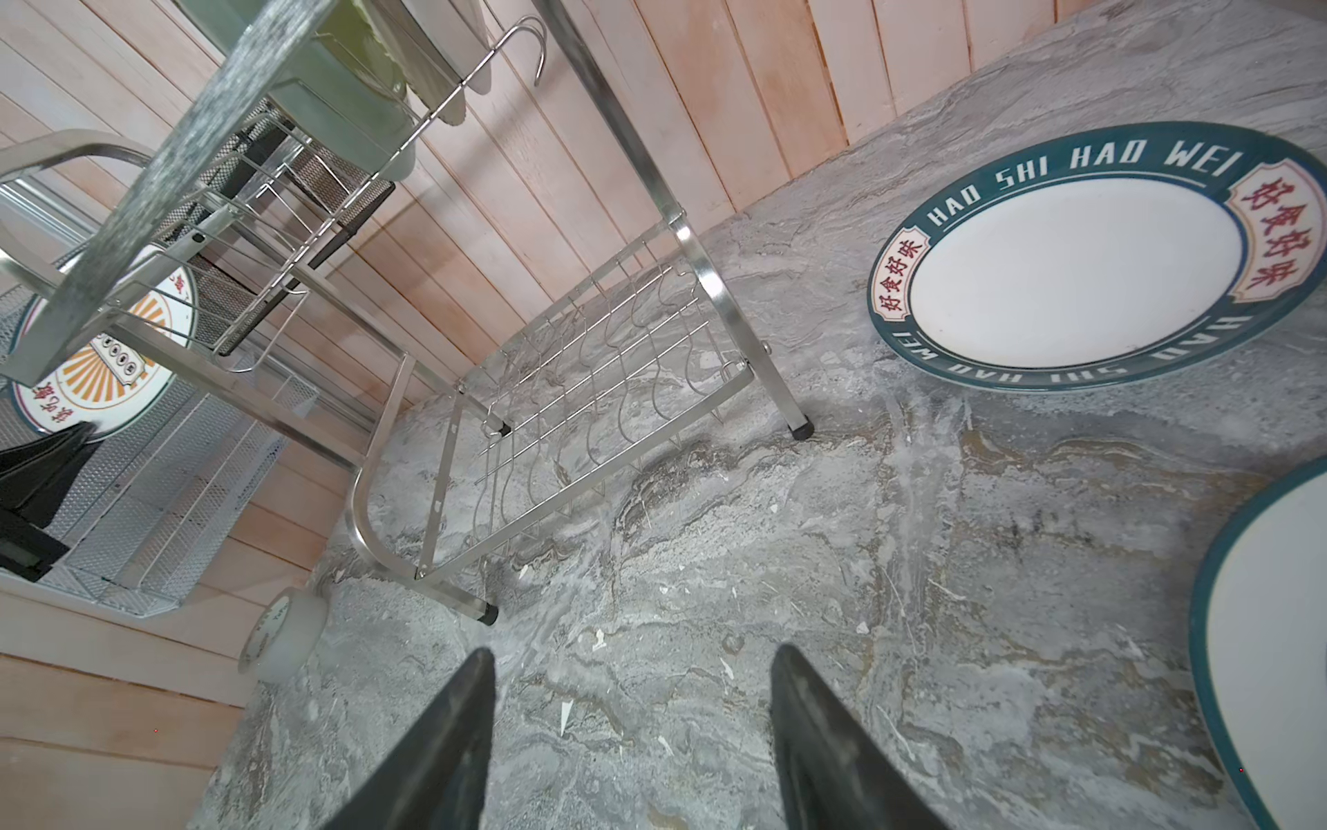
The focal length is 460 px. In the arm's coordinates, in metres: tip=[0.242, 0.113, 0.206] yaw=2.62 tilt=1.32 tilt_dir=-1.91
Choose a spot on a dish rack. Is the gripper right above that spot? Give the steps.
Dish rack: pixel (643, 350)
Where the gripper would land: (882, 797)
Gap right in the image ≈ -0.113 m
Gap up in the image ≈ 0.379 m
Image right, in the arm's axes = (cos(yaw), sin(yaw)) = (cos(2.62), sin(2.62)) = (-0.867, 0.498)
Image up, in the arm's axes = (-sin(yaw), cos(yaw)) = (-0.498, -0.867)
Move = gap right × image right + gap up × image up = -0.113 × (-0.867, 0.498) + 0.379 × (-0.498, -0.867) = (-0.091, -0.385) m
Goal = tip + move = (0.242, 0.113) + (-0.091, -0.385) = (0.151, -0.272) m
Length of the move = √((-0.091)² + (-0.385)²) = 0.396 m
Lined up (within 0.02 m)? 0.396 ≥ 0.02, so no
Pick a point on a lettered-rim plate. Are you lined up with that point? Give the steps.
Lettered-rim plate: pixel (1048, 191)
Where the gripper would land: (882, 797)
Gap right in the image ≈ 0.223 m
Gap up in the image ≈ 0.287 m
Image right, in the arm's axes = (cos(yaw), sin(yaw)) = (cos(2.62), sin(2.62)) = (-0.867, 0.498)
Image up, in the arm's axes = (-sin(yaw), cos(yaw)) = (-0.498, -0.867)
Move = gap right × image right + gap up × image up = 0.223 × (-0.867, 0.498) + 0.287 × (-0.498, -0.867) = (-0.336, -0.138) m
Goal = tip + move = (0.242, 0.113) + (-0.336, -0.138) = (-0.094, -0.025) m
Length of the move = √((-0.336)² + (-0.138)²) = 0.363 m
Lined up (within 0.02 m)? 0.363 ≥ 0.02, so no
